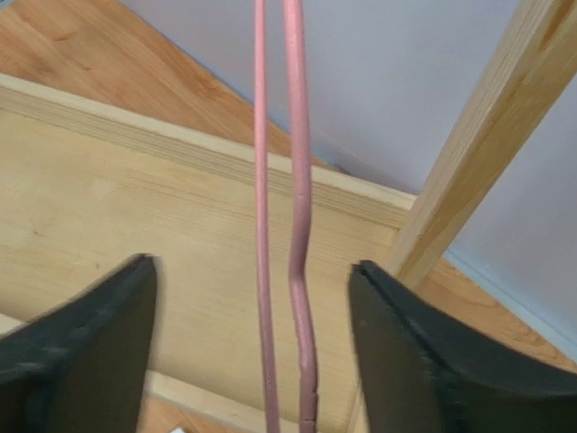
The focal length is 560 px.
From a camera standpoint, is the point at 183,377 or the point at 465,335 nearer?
the point at 465,335

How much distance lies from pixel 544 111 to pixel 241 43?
417 millimetres

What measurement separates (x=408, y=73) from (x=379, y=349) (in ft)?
1.16

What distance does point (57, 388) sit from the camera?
0.243 feet

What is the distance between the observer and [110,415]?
0.330ft

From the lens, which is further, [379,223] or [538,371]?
[379,223]

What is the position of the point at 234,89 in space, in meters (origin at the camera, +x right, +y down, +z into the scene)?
(-0.063, -0.145, 0.627)

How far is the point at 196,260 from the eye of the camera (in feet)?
1.73

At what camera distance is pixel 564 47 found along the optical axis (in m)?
0.16

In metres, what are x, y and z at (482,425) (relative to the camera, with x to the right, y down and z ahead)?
(0.021, 0.023, 0.062)

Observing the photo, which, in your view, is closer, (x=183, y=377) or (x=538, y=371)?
(x=538, y=371)

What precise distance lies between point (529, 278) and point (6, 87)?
537mm

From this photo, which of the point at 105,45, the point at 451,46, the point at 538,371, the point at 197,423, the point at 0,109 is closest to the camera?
the point at 538,371

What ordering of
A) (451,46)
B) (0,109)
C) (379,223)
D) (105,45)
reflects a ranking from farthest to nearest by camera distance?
(105,45) > (0,109) > (379,223) > (451,46)

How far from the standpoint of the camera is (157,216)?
54.3 centimetres

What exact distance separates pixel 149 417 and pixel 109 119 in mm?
281

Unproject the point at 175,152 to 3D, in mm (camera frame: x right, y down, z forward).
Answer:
(-115, -65, 555)

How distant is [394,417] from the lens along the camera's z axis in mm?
102

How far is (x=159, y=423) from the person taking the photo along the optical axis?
0.47m

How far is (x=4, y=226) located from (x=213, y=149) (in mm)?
219

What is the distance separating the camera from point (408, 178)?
1.730 feet

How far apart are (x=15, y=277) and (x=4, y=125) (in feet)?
0.58

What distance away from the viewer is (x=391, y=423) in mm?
103
